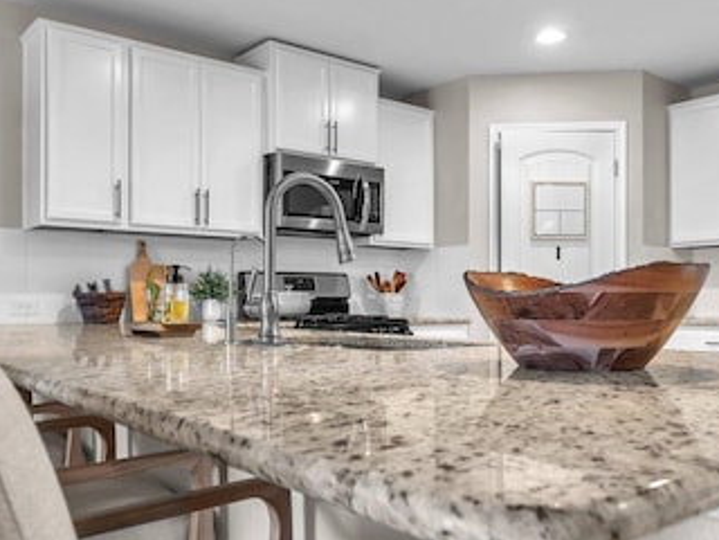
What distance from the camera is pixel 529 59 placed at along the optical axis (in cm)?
437

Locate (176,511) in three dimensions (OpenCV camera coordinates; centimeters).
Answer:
(-25, 33, 99)

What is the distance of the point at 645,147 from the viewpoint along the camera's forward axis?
14.9 feet

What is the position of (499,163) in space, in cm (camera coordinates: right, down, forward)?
(86, -64, 461)

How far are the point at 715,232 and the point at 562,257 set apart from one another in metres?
0.89

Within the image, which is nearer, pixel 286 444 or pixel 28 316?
pixel 286 444

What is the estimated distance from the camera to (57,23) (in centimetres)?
328

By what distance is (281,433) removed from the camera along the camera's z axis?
0.54m

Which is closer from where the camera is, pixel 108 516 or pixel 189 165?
pixel 108 516

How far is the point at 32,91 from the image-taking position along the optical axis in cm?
336

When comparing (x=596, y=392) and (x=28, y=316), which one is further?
(x=28, y=316)

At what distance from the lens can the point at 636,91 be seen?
453 cm

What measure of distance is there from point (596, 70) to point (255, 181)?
2.20 m

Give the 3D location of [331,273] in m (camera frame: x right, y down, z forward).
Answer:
(-0.17, 0.03, 4.54)

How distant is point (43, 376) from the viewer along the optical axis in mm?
940

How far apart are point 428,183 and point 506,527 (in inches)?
178

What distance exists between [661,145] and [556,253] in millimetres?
941

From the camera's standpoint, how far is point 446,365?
1.12 m

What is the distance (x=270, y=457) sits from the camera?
488 mm

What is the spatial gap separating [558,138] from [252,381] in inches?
158

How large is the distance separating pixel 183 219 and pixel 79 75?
30.5 inches

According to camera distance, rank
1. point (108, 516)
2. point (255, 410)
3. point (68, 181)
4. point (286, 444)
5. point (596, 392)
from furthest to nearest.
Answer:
point (68, 181) → point (108, 516) → point (596, 392) → point (255, 410) → point (286, 444)

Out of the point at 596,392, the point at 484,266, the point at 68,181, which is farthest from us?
the point at 484,266
